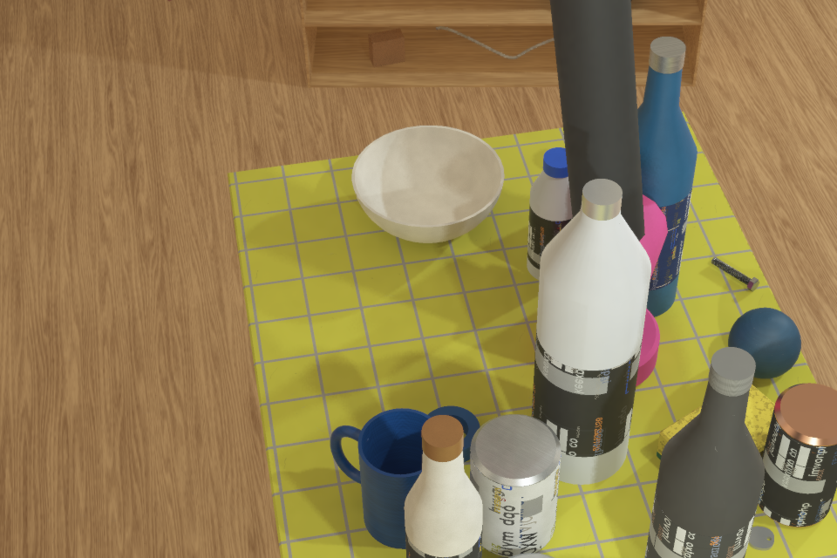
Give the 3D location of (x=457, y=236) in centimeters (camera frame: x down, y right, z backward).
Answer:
(-4.3, 3.9, -148.5)

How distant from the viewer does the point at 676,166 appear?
51.29 inches

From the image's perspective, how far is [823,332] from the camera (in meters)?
2.57

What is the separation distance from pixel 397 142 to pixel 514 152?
14.1 cm

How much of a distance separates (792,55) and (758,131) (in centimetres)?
27.3

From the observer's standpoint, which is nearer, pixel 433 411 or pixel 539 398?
pixel 539 398

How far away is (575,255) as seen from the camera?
1129mm

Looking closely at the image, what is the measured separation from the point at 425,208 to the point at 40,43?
6.278 feet

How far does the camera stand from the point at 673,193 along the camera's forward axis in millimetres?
1322

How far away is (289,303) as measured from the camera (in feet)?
4.79

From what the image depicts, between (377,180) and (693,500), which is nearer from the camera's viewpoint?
(693,500)

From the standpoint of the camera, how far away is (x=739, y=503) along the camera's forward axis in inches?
41.61

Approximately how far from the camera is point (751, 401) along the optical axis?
1317mm

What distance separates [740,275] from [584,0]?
1.526ft

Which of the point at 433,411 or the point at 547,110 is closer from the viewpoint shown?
the point at 433,411

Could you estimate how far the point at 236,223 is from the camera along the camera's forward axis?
1544mm

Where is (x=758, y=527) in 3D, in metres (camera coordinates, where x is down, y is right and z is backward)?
(0.214, 0.293, -1.260)

